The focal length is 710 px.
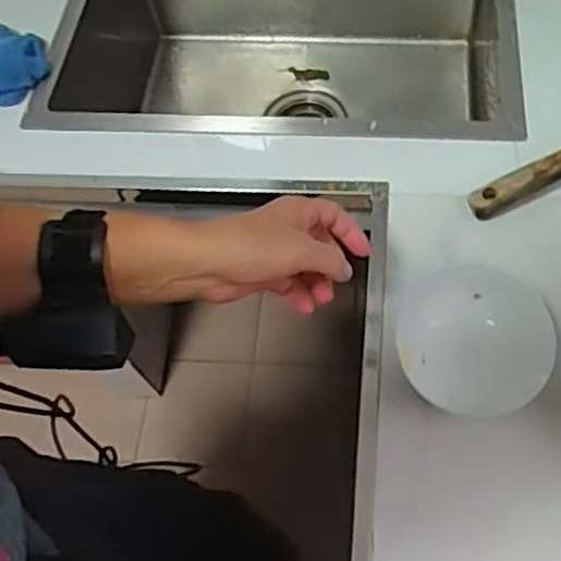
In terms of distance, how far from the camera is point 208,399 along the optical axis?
4.837 feet

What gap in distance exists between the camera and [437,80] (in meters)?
0.910

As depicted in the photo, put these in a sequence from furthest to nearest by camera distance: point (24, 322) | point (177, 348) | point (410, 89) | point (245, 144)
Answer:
1. point (177, 348)
2. point (410, 89)
3. point (245, 144)
4. point (24, 322)

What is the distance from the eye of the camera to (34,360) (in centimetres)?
44.9

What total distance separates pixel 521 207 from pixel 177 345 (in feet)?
3.108

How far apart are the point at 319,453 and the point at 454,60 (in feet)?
2.783

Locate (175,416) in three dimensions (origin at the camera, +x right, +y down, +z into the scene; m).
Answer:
(-0.200, 0.261, 1.485)

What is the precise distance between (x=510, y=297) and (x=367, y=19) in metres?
0.526

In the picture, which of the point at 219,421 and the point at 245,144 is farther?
the point at 219,421

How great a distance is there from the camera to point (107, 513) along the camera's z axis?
0.603m

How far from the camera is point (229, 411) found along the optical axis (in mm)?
1477

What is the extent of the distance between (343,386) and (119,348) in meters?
1.022

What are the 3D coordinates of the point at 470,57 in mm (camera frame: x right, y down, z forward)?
(264, -311, 947)

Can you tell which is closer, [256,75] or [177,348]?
[256,75]

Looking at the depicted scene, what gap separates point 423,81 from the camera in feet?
2.993

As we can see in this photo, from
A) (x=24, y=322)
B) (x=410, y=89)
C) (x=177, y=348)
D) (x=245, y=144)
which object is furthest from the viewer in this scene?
(x=177, y=348)

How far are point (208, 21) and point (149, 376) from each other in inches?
27.70

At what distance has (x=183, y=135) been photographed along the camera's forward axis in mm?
699

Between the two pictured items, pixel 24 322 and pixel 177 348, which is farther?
pixel 177 348

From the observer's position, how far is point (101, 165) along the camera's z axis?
71.9cm

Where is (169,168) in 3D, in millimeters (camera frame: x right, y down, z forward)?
(-109, -113, 717)

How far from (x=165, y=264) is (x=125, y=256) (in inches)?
0.92

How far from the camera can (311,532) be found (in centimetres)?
146.2
